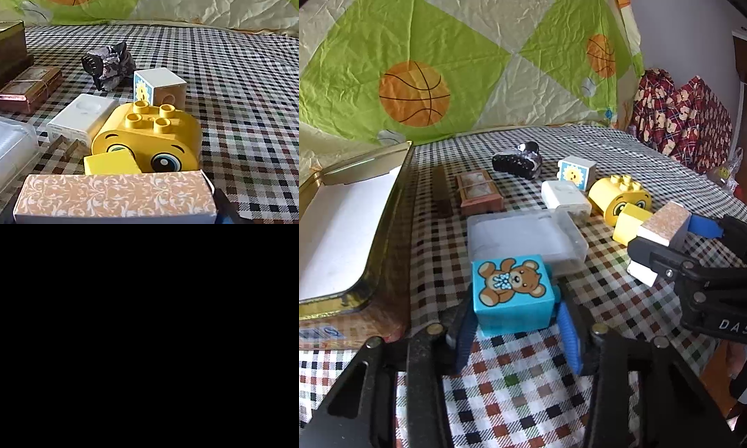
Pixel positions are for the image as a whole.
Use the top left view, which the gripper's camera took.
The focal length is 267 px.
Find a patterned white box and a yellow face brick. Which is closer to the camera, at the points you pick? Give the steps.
Patterned white box: pixel (114, 221), depth ≈ 8.9 cm
Yellow face brick: pixel (149, 138), depth ≈ 14.0 cm
Compare the depths: 8.9 < 14.0
Closer: patterned white box
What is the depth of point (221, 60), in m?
0.350
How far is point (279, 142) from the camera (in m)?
0.187
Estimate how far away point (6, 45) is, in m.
0.318
